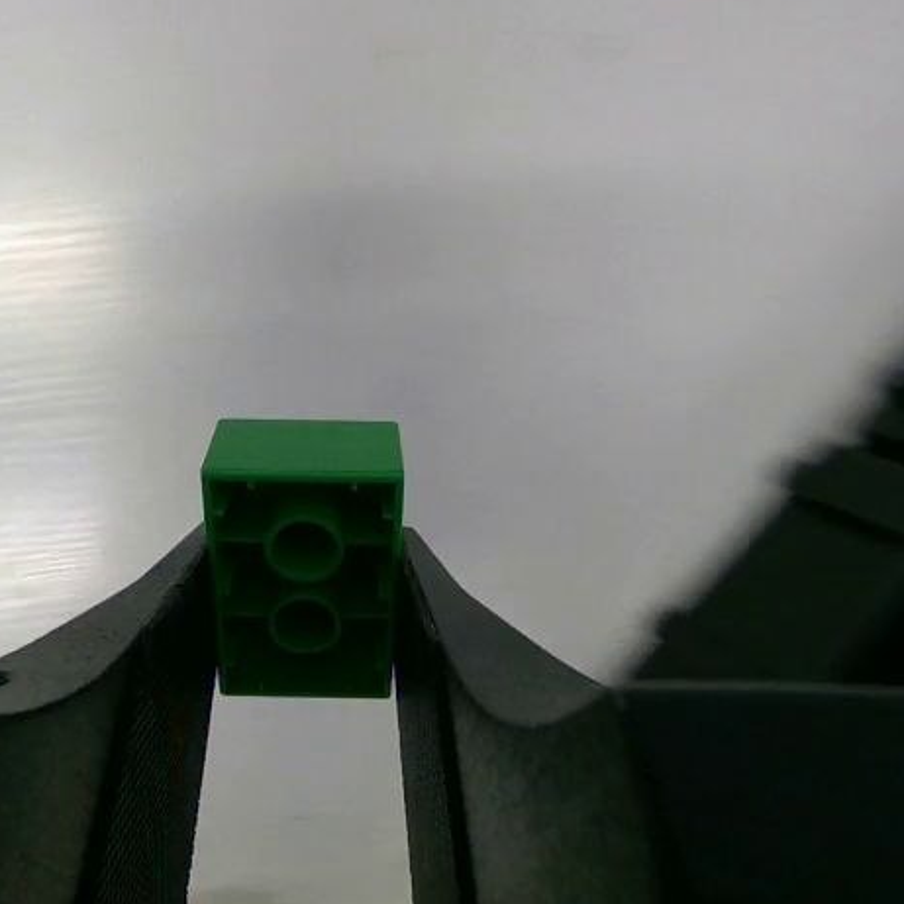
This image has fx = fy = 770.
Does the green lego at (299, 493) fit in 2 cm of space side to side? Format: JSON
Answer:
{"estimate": false}
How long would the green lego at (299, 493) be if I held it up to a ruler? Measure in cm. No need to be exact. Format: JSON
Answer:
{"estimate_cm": 5}
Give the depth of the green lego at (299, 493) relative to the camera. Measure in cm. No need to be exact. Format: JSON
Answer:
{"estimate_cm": 13}
